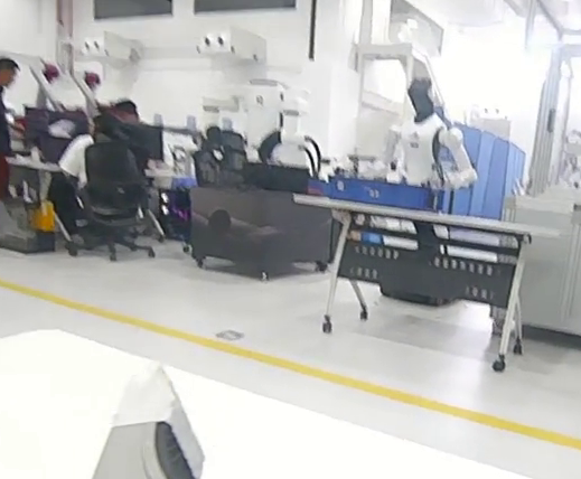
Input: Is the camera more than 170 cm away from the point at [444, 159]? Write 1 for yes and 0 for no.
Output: 1
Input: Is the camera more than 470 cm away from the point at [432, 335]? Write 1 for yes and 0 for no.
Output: 0
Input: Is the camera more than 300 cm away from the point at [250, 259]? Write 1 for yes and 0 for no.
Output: 1
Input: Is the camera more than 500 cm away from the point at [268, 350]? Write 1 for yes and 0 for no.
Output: 0
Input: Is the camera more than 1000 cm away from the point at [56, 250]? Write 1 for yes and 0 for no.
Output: 0
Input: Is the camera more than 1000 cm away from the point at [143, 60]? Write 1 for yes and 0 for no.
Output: 0
